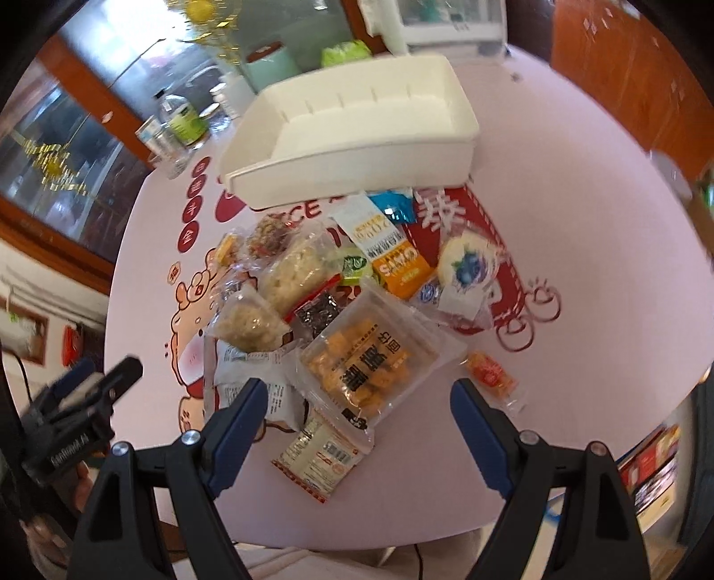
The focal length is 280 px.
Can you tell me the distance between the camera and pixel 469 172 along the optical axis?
29.2 cm

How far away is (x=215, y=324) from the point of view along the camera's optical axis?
0.251 metres

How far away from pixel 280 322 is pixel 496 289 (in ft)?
0.683

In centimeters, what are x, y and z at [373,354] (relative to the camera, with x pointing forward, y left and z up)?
(21.1, -1.2, -3.7)

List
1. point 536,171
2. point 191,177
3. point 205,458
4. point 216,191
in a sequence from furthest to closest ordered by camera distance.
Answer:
point 191,177, point 216,191, point 536,171, point 205,458

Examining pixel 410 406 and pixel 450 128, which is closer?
pixel 410 406

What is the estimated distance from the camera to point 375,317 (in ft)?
0.721

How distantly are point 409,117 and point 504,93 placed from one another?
20.5 cm

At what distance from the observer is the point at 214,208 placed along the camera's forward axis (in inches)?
15.57

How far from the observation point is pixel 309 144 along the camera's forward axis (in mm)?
379

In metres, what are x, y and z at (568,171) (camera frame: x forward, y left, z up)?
(0.257, -0.290, 0.187)

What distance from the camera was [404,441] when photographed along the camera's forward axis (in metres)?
0.225

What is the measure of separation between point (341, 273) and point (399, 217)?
8.7cm

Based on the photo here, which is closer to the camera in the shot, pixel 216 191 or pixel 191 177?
pixel 216 191

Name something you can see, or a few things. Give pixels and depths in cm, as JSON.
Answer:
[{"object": "white tray", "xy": [357, 112], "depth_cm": 37.9}]

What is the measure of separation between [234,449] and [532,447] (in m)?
0.100

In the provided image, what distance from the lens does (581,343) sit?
0.669 feet

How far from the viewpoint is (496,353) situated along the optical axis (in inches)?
8.97
